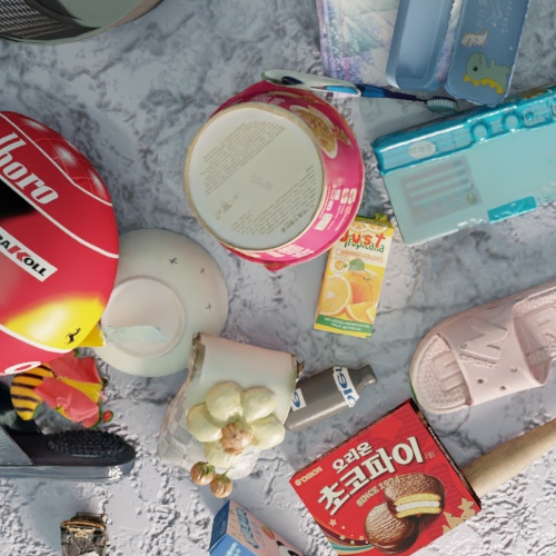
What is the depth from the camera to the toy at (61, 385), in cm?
102.3
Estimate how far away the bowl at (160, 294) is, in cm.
101.7
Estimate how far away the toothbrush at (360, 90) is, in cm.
96.1
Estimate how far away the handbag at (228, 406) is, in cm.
100.5
